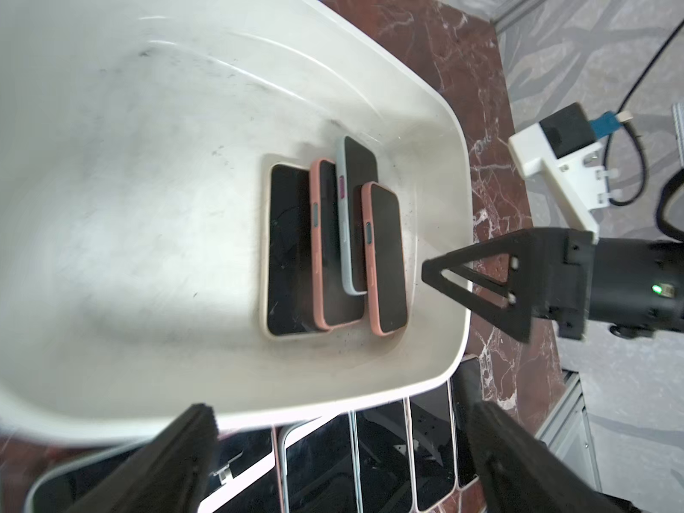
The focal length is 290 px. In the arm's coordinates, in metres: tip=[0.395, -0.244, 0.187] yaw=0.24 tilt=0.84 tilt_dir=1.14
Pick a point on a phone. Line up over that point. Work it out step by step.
Phone: pixel (381, 207)
Going straight down, the gripper lands at: (223, 351)
Error right in the image ≈ 0.148 m
Error up in the image ≈ 0.130 m
Image right, in the arm's axes = (cos(yaw), sin(yaw)) = (cos(0.24), sin(0.24)) = (0.971, 0.238)
Image up, in the arm's axes = (-sin(yaw), cos(yaw)) = (-0.238, 0.971)
Move = error right × image right + error up × image up = 0.148 × (0.971, 0.238) + 0.130 × (-0.238, 0.971) = (0.113, 0.161) m
New position = tip + move = (0.395, -0.244) + (0.113, 0.161) = (0.508, -0.083) m
Length of the move = √(0.113² + 0.161²) = 0.197 m
Lined up before the move (within 0.02 m)? 0.197 ≥ 0.02, so no
